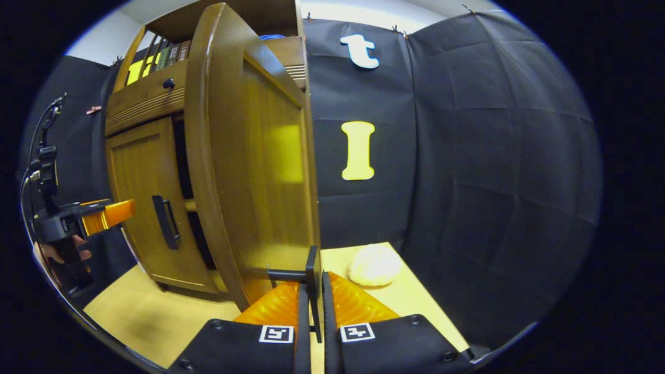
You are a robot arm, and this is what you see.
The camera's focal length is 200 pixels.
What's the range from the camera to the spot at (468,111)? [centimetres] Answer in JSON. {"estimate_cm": 65}
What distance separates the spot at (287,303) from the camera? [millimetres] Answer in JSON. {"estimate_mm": 92}
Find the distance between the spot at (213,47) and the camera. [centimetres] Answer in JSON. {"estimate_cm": 7}
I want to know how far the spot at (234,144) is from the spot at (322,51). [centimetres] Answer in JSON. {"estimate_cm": 97}
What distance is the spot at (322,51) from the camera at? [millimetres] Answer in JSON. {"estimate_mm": 754}
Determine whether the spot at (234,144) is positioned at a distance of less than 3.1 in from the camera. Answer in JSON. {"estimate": false}
